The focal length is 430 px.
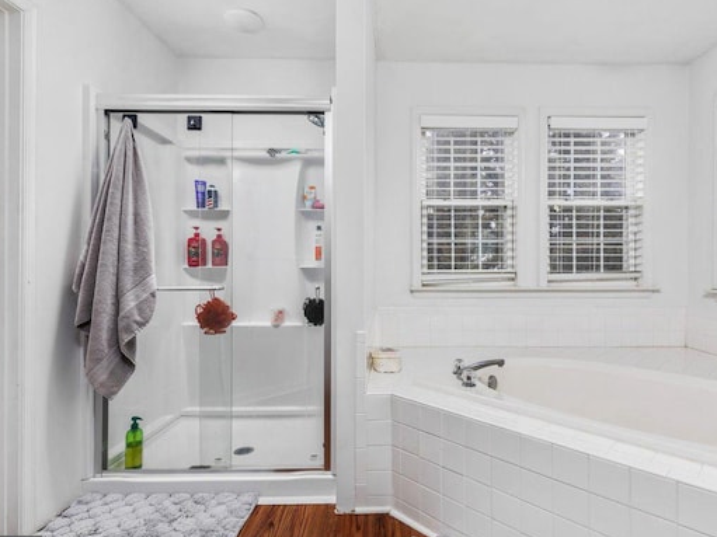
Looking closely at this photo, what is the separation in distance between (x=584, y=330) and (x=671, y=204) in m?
0.99

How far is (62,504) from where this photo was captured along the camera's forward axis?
1877 millimetres

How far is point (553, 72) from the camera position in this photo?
2.67 metres

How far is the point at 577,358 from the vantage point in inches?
91.3

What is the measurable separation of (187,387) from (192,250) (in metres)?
0.66

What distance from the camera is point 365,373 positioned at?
5.81 feet

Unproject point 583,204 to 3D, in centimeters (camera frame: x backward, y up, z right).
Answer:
(-265, 41, 144)

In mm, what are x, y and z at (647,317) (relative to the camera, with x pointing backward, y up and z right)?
(-2601, -313, 1848)

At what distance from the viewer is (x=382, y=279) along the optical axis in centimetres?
277

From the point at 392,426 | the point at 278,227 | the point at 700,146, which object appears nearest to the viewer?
the point at 392,426

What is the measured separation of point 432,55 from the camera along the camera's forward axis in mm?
2630

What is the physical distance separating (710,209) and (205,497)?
122 inches

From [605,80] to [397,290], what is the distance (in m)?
1.90

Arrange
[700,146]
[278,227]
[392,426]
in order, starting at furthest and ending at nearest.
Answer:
1. [700,146]
2. [278,227]
3. [392,426]

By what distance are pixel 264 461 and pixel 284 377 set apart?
1.25 feet

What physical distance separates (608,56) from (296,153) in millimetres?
2060

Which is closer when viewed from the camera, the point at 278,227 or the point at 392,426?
the point at 392,426

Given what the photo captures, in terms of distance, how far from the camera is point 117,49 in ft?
7.61

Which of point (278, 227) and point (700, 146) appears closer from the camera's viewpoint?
point (278, 227)

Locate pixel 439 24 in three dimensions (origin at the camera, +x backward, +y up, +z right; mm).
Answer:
(-2310, 1328, 448)

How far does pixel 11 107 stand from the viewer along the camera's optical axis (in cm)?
169

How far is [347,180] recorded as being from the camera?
180 cm

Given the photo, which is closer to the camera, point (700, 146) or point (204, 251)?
point (204, 251)
